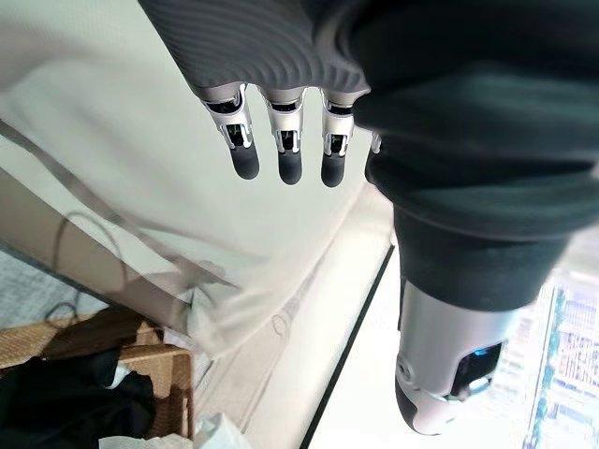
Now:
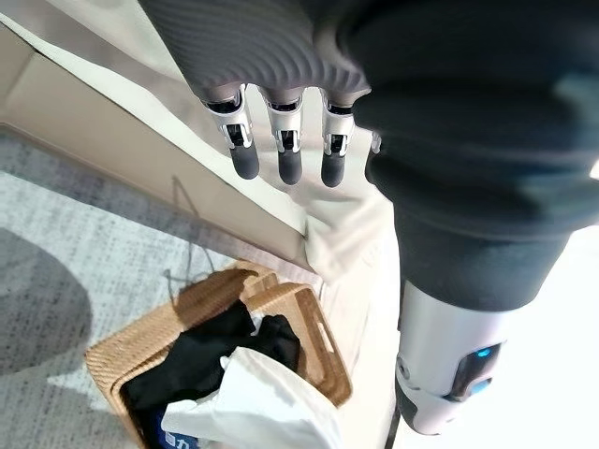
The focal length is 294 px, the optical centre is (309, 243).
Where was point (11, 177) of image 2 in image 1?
out of view
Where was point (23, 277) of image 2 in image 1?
out of view
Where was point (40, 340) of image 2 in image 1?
out of view
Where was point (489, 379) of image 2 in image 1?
on the gripper
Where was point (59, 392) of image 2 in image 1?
out of view
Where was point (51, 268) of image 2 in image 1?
out of view
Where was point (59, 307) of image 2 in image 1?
out of view
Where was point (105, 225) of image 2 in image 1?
out of view
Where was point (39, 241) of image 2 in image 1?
out of view
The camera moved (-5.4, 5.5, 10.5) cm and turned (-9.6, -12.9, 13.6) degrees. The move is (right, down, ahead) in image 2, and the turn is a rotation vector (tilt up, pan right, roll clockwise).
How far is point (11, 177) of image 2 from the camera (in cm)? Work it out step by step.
Match in image 1: out of view, so can't triangulate
Depth by eye ~ 39.5 cm
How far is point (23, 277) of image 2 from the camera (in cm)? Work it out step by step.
Match in image 1: out of view, so can't triangulate
Depth by eye ~ 42.7 cm
